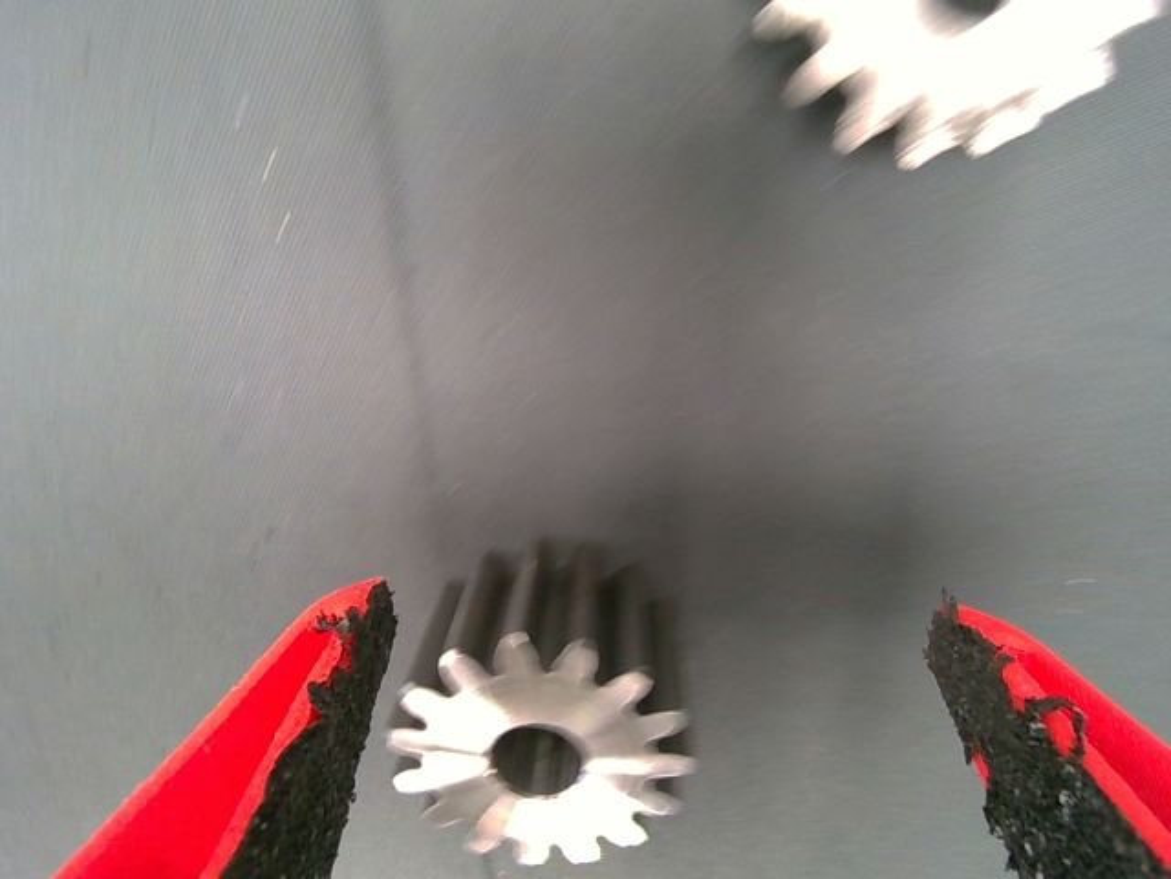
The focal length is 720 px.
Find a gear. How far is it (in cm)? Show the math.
Location: (558, 700)
Endpoints: (392, 731), (692, 769)
Size in the image = √((692 - 392)² + (769 - 731)²) = 302 px
Physical size ≈ 4.9 cm
Depth = focal length × physical size / size in the image = 720 × 4.9 / 302 = 11.7 cm
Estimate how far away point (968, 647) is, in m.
0.088
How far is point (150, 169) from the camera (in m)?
0.112
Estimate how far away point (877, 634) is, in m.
0.140
